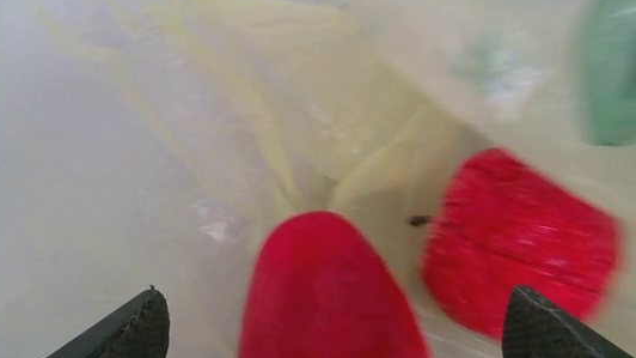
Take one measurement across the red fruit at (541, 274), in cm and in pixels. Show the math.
Physical size ≈ 5.5 cm
Endpoints: (440, 212), (596, 308)
Apparent size = √((596 − 440)² + (308 − 212)²) = 183 px
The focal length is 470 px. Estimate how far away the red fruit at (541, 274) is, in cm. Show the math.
Distance = focal length × physical size ÷ apparent size = 470 × 5.5 ÷ 183 = 14.1 cm
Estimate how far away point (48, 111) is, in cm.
23.1
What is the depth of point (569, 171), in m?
0.217
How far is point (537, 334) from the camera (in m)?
0.080
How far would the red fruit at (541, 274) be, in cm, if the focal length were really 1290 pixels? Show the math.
Distance = focal length × physical size ÷ apparent size = 1290 × 5.5 ÷ 183 = 38.8 cm
